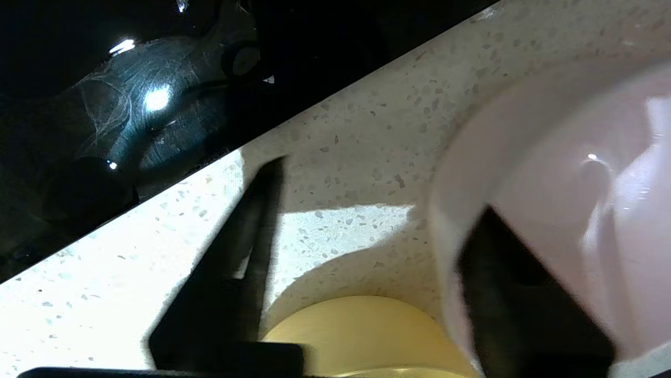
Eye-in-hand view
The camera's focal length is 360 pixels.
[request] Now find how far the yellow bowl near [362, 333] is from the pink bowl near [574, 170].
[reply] 10.7 cm
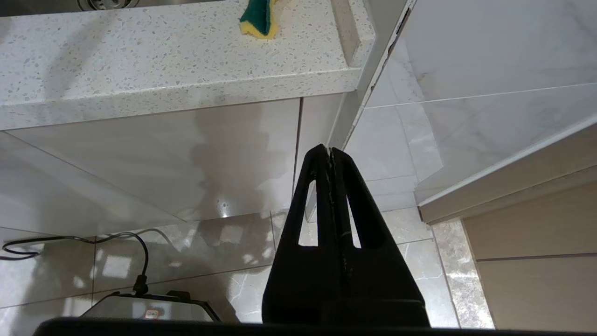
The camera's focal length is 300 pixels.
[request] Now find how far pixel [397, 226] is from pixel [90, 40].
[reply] 106.5 cm
